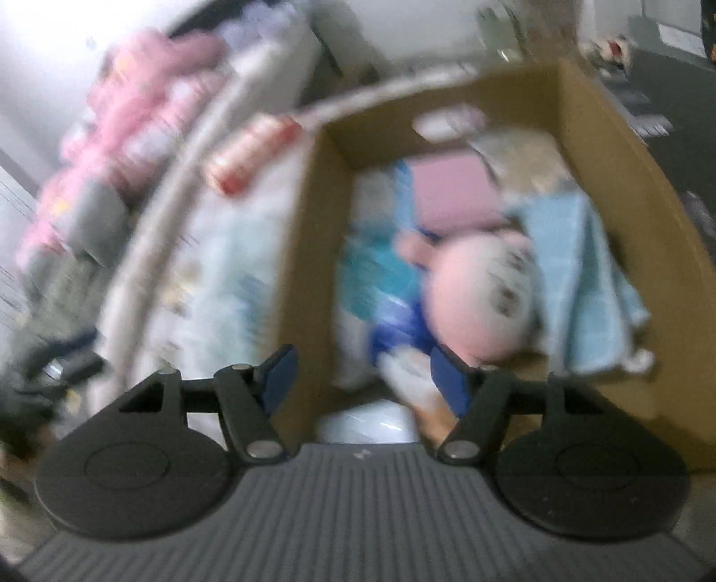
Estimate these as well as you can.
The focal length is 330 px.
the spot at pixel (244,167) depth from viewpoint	54.5 centimeters
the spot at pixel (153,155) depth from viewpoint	71.4 centimeters
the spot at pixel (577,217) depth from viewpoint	20.3 centimeters
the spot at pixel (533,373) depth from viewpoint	22.2 centimeters
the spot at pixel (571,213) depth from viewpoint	20.9 centimeters
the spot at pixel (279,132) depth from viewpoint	55.3 centimeters
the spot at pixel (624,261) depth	22.0 centimeters
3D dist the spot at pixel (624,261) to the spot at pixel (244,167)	57.0 centimeters
